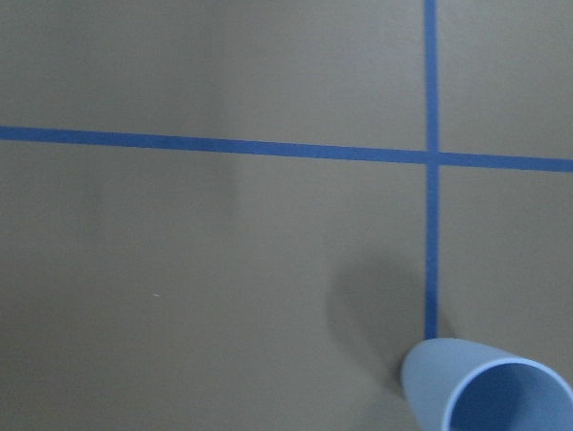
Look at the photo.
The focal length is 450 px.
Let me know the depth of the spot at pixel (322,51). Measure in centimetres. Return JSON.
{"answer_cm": 34.2}

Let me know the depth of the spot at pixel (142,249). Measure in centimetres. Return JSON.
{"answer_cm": 33.0}

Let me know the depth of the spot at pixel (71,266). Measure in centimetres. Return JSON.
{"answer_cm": 32.8}

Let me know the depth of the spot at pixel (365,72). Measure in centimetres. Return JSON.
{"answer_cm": 34.3}

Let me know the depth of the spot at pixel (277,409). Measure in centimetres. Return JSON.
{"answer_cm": 32.8}

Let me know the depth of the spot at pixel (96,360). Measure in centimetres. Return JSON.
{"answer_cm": 32.5}

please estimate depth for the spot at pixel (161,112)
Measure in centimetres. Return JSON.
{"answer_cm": 33.5}

